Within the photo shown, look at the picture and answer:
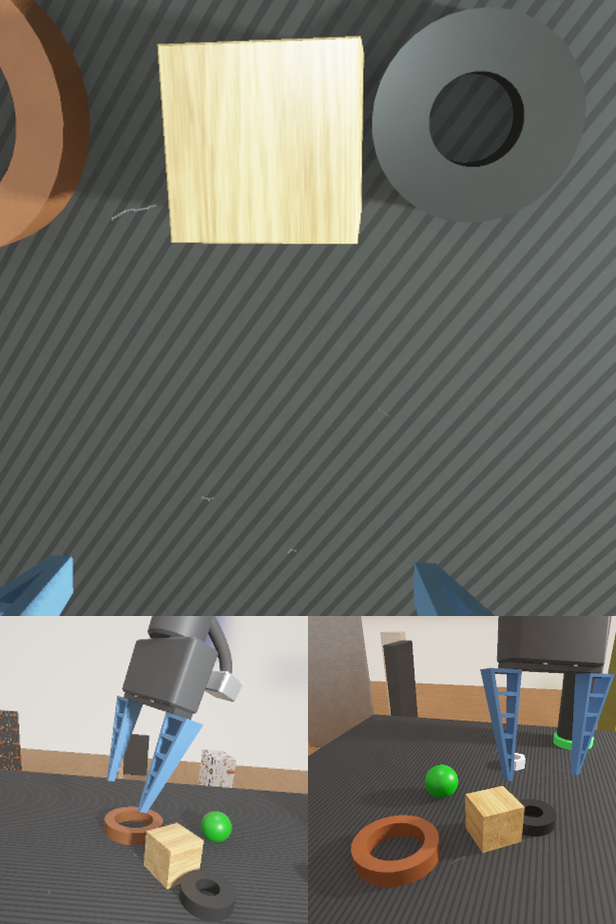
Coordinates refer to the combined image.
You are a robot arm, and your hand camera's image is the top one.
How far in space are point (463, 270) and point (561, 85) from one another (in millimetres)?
76

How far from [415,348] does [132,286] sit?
125 mm

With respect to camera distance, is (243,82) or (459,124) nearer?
(243,82)

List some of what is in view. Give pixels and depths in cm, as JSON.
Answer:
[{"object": "cube", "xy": [263, 140], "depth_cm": 19.3}]

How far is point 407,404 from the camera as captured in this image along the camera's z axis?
28.0 centimetres

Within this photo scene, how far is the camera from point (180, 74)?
0.623ft

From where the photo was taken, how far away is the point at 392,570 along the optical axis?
12.04 inches

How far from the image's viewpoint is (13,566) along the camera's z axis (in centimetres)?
33.0

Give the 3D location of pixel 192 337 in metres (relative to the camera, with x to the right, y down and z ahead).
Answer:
(-0.051, 0.013, 0.280)

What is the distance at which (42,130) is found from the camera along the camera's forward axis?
23.5cm

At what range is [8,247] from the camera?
0.28 m

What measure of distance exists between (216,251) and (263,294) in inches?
1.06

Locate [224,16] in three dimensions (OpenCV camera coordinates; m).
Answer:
(-0.031, -0.110, 0.240)

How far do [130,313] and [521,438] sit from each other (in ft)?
0.59

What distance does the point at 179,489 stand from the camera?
305 millimetres

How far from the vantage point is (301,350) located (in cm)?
27.7

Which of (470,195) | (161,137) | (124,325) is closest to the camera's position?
(470,195)
